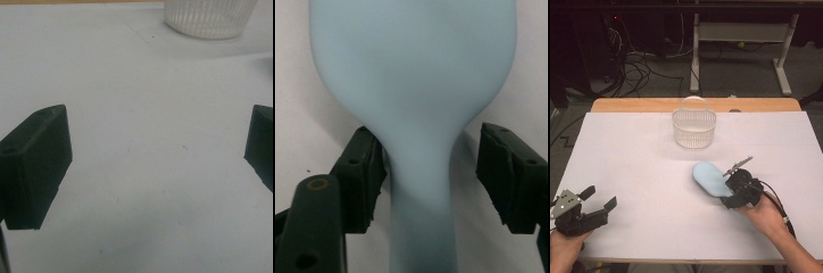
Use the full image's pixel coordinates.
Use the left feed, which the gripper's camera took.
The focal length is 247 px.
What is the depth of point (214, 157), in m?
0.18
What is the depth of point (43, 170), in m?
0.08
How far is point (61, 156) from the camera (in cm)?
9.6
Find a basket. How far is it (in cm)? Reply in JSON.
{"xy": [209, 17], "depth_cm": 31.5}
